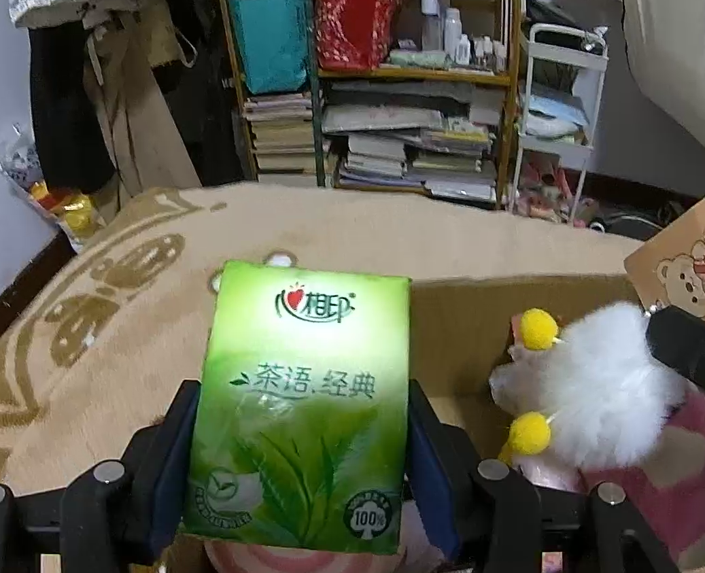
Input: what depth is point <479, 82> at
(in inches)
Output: Somewhere near 36.4 in.
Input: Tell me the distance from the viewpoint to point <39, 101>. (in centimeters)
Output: Around 70.2 cm.
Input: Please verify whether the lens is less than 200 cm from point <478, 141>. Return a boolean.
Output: true
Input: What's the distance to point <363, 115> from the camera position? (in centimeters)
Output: Somewhere near 100.5 cm.
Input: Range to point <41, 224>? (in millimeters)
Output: Close to 975 mm.
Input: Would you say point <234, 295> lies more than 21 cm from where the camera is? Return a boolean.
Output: false
